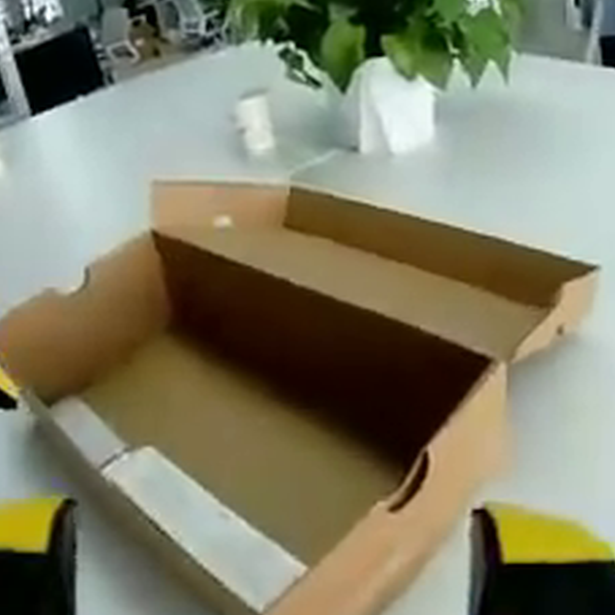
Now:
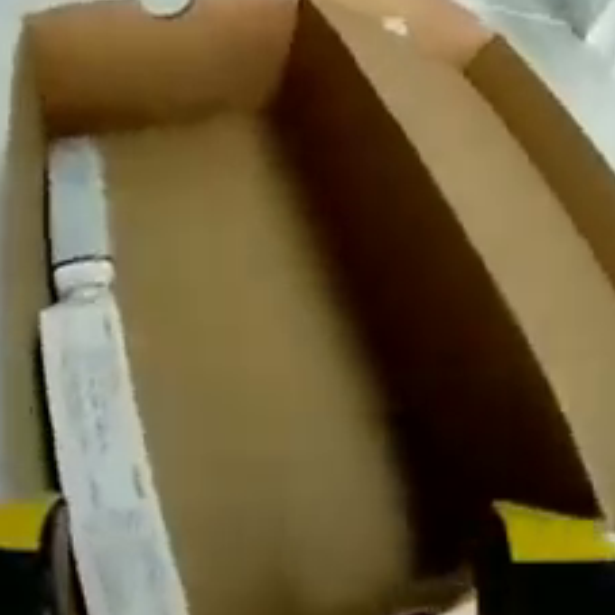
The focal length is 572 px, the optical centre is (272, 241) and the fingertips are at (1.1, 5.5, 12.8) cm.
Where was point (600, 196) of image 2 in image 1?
[432, 241]
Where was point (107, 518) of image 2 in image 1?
[219, 541]
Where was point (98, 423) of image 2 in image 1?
[179, 499]
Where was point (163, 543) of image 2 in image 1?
[259, 534]
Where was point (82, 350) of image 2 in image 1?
[148, 476]
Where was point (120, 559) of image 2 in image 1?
[243, 557]
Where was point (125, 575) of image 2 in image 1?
[252, 564]
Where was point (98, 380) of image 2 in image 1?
[167, 482]
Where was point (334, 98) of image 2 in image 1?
[211, 286]
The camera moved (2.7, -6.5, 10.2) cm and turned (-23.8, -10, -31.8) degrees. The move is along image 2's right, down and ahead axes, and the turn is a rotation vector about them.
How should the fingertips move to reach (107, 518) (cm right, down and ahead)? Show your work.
In image 1: (219, 541)
Lens distortion: large, but it mostly cancels out here
Without the rotation = (219, 541) rotated by (23.8, 10, 31.8) degrees = (244, 251)
Shift in y = 251 - 518 = -267 px
Pixels from centre = 251 - 241 = 10 px
Depth = (focal length * move down - pixels from centre * move ahead) / shift = (572 * (-6.5) - 10 * 10.2) / (-267) = (-3718 - 102) / (-267) = -3820 / (-267) = 14.3 cm
Right of the camera ≈ -4.7 cm
Down from the camera ≈ 7.8 cm
Offset = (right, down, depth) - fingertips = (-4.7, 7.8, 14.3) - (1.1, 5.5, 12.8) = (-5.8, 2.3, 1.5) cm
If I closed now, would that point be between the fingertips? no
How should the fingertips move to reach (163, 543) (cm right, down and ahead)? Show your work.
In image 1: (259, 534)
Lens distortion: large, but it mostly cancels out here
Without the rotation = (259, 534) rotated by (23.8, 10, 31.8) degrees = (276, 265)
Shift in y = 265 - 543 = -278 px
Pixels from centre = 265 - 241 = 24 px
Depth = (focal length * move down - pixels from centre * move ahead) / shift = (572 * (-6.5) - 24 * 10.2) / (-278) = (-3718 - 244.8) / (-278) = -3962.8 / (-278) = 14.3 cm
Right of the camera ≈ -3.0 cm
Down from the camera ≈ 8.5 cm
Offset = (right, down, depth) - fingertips = (-3.0, 8.5, 14.3) - (1.1, 5.5, 12.8) = (-4.1, 3.0, 1.5) cm
If I closed now, would that point be between the fingertips? no
